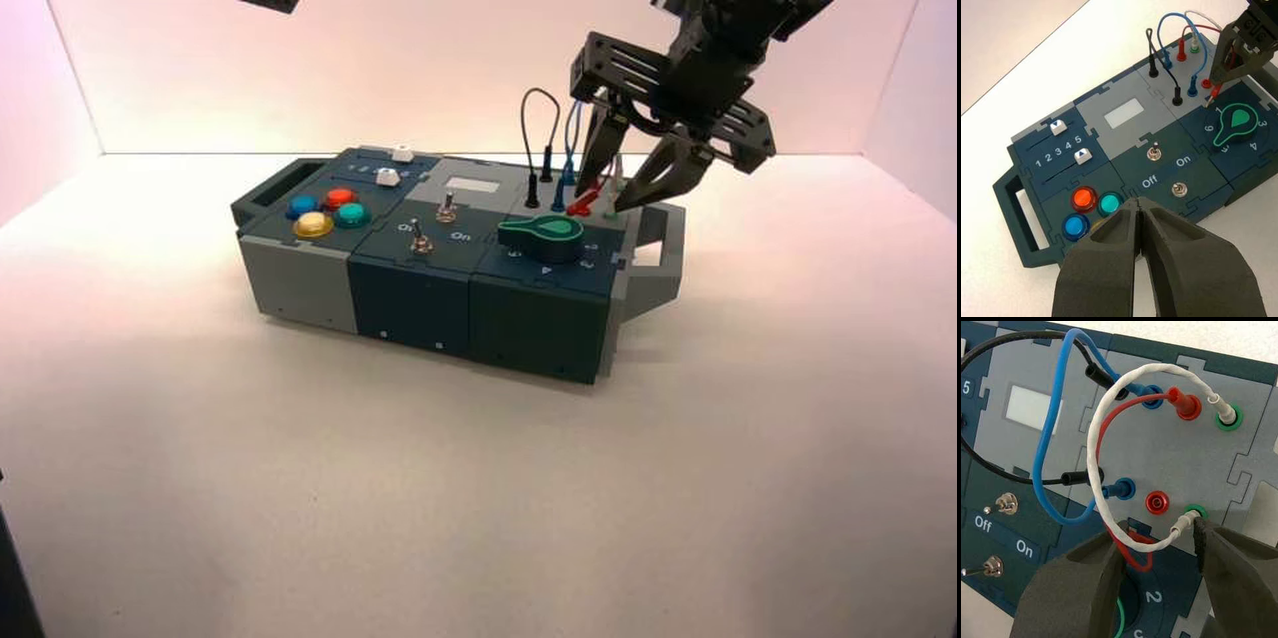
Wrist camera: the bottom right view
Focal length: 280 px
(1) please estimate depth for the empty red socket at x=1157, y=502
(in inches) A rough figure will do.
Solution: 6
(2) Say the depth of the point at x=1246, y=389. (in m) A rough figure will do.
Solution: 0.14
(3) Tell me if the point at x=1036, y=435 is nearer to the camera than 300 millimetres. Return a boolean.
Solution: true
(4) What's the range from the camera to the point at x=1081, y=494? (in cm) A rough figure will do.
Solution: 19
